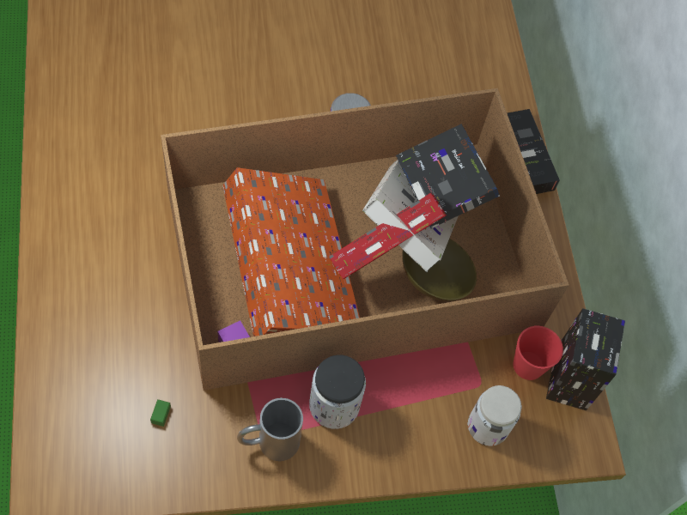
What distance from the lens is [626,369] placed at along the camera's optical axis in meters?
2.10

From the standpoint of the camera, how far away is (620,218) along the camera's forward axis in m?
2.08

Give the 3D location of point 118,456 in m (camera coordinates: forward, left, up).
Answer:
(1.667, 0.358, -0.317)

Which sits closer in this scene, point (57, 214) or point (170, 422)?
point (170, 422)

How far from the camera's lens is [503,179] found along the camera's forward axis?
189.0cm

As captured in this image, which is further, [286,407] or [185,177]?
[185,177]

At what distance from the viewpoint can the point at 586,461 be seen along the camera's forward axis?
1.73 m

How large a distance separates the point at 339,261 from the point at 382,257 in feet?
0.56

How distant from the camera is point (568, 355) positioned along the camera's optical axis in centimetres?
168.0

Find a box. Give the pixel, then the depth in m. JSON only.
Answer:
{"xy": [287, 251], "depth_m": 1.746}

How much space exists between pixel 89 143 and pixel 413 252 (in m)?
0.66

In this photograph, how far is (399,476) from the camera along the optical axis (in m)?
1.69

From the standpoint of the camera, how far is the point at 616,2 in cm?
203.6

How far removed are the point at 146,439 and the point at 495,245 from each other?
2.329 ft

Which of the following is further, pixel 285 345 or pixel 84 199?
pixel 84 199

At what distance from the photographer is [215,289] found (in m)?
1.82

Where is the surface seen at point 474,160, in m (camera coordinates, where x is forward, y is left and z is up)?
(1.768, -0.222, 0.165)

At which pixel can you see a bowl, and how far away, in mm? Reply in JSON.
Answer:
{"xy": [444, 275], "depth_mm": 1845}

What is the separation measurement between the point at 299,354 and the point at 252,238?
208 mm
